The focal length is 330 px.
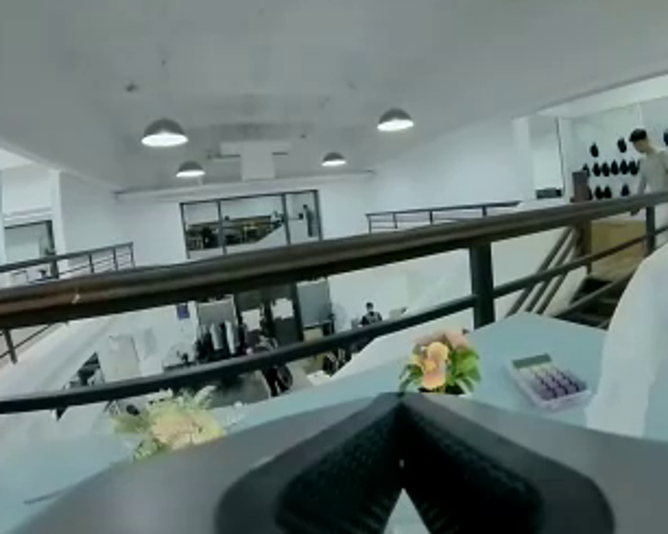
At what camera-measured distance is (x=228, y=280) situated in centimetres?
65.4

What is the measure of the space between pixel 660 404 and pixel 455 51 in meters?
4.614

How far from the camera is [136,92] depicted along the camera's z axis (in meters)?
3.998

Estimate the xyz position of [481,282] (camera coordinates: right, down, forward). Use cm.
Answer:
(41.8, 5.1, 88.5)

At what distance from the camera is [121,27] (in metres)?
2.761

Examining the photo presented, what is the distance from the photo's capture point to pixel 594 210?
3.380 feet

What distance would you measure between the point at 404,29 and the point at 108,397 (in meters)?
4.407

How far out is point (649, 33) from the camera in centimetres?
173.8

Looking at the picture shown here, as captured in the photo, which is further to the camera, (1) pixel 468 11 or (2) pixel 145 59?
(2) pixel 145 59

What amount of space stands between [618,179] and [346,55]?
4521mm

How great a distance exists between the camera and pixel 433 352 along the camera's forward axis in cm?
41.7

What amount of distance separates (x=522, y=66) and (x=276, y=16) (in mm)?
2945

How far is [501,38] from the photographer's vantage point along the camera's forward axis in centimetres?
297.1

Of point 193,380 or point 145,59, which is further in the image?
point 145,59

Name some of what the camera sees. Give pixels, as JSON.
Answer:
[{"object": "wipe", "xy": [645, 345]}]

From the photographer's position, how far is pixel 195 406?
1.623 ft

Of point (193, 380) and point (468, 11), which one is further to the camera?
point (468, 11)

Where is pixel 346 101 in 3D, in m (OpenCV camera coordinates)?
(0.136, -2.781, 5.130)
